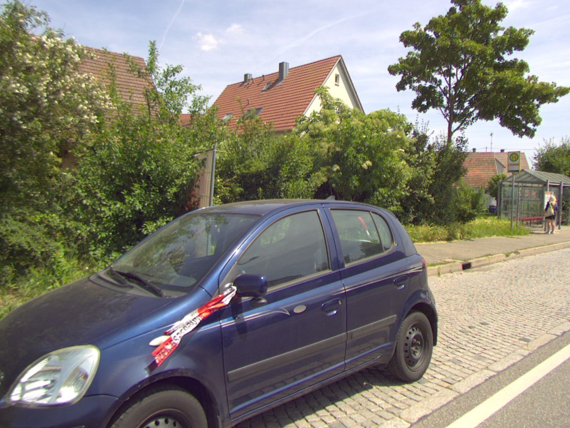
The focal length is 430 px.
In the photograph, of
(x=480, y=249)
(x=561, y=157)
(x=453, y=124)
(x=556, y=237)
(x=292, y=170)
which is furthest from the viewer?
(x=561, y=157)

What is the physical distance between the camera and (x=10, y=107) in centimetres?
438

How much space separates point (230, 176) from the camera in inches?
362

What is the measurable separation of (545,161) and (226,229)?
90.3 ft

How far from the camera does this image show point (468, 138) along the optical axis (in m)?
15.2

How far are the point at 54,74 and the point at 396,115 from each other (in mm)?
9896

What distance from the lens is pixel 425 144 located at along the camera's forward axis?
47.3ft

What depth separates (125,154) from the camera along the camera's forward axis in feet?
24.2

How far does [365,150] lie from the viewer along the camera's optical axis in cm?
1075

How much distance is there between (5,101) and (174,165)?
8.56ft

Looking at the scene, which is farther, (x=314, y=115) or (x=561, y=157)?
(x=561, y=157)

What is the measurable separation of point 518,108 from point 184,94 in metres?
12.3

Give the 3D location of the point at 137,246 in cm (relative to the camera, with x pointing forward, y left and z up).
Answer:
(344, 119, -25)

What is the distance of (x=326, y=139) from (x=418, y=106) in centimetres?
571

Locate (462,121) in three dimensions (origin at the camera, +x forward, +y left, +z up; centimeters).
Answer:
(1503, -607, 307)

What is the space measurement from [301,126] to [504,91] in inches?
256

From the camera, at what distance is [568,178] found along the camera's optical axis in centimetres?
2534

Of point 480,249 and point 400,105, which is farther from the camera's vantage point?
point 400,105

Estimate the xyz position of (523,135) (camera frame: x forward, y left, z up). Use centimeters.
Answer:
(1501, -808, 257)

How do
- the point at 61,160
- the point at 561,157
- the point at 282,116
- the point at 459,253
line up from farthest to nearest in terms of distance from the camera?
the point at 282,116 → the point at 561,157 → the point at 459,253 → the point at 61,160

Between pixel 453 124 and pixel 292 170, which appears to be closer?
pixel 292 170

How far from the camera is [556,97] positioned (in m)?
14.0

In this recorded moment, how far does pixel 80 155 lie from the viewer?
587cm
